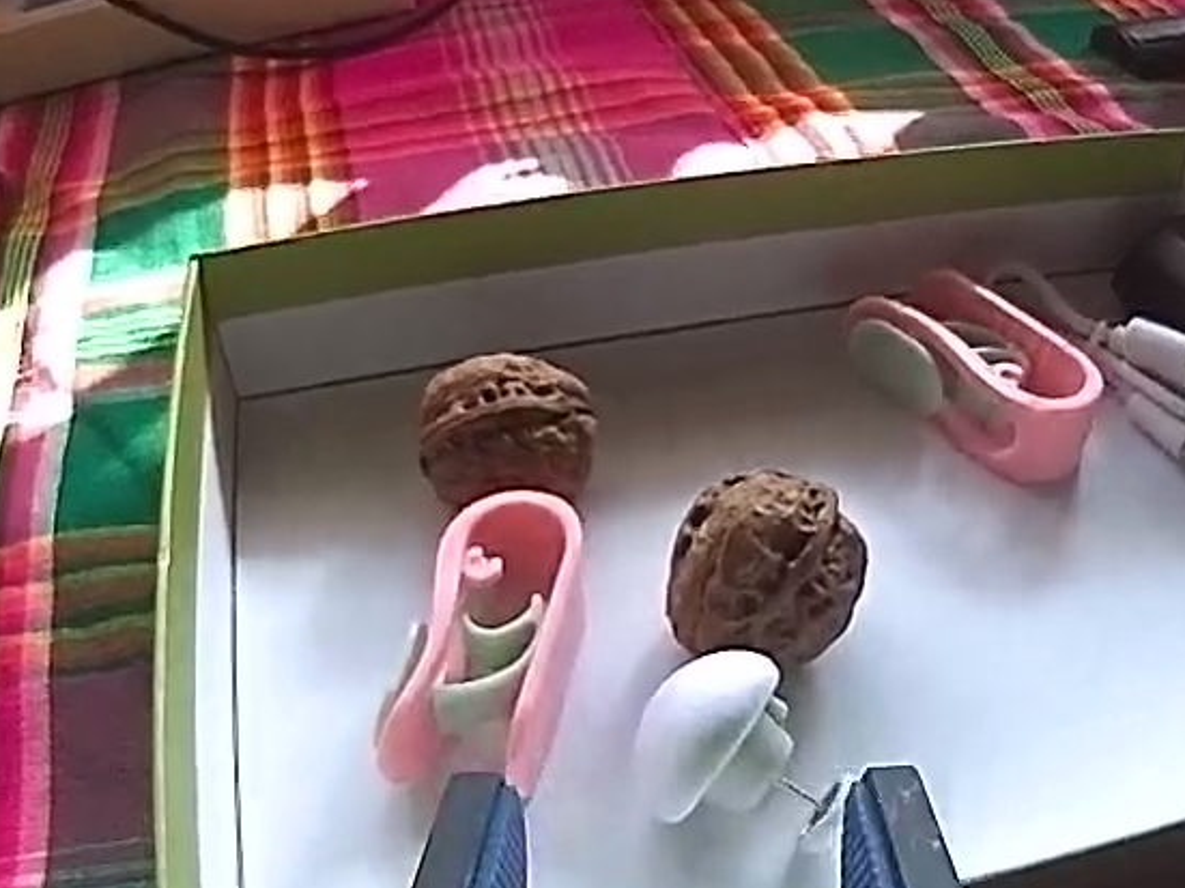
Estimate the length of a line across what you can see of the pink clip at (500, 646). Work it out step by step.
True span ≈ 2.2 cm
Endpoints: (423, 623), (571, 668)
Span in the image = √((571 - 423)² + (668 - 623)²) = 155 px
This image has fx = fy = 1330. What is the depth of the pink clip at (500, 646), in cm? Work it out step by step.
Depth = focal length × true span / span in the image = 1330 × 2.2 / 155 = 18.9 cm
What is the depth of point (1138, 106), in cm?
34.1
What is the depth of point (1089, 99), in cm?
34.3
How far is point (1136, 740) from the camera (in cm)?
19.3
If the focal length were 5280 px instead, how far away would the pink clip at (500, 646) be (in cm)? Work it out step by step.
Depth = focal length × true span / span in the image = 5280 × 2.2 / 155 = 74.9 cm
